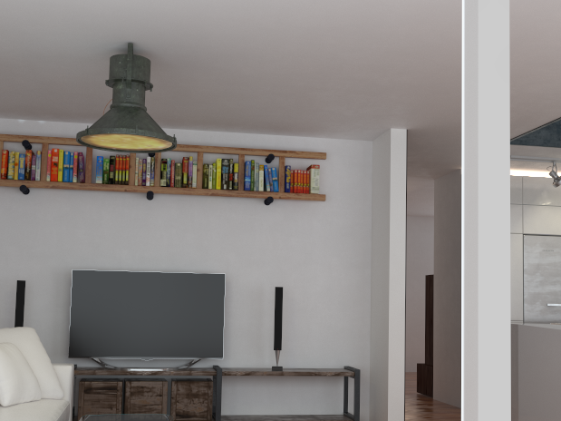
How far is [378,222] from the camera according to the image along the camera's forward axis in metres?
6.93

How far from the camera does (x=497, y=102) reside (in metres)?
2.05

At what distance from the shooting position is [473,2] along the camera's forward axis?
210cm

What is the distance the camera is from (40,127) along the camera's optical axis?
6.74 metres

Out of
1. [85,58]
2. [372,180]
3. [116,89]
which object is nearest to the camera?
[116,89]

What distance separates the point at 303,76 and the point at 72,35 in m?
1.49

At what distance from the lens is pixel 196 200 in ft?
22.6

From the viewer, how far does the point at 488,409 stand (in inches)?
77.1

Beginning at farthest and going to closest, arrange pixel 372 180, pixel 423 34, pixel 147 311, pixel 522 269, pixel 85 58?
pixel 522 269
pixel 372 180
pixel 147 311
pixel 85 58
pixel 423 34

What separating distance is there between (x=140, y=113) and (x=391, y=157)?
2.68 metres

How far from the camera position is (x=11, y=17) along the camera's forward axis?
4311mm

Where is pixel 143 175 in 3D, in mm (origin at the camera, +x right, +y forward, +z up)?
(-1129, 6676, 287)

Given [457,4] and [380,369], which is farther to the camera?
[380,369]

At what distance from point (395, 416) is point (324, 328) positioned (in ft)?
3.25

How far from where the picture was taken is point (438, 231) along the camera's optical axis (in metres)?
9.11

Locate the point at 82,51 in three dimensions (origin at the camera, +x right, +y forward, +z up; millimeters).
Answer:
(-1178, 4852, 949)

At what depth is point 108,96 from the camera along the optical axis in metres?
5.90

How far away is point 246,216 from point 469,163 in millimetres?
4938

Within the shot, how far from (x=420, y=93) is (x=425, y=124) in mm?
982

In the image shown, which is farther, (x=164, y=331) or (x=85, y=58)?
(x=164, y=331)

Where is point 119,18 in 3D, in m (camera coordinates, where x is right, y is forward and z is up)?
(-0.85, 4.28, 1.01)

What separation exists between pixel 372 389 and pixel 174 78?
126 inches

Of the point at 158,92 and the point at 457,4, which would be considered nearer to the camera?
the point at 457,4
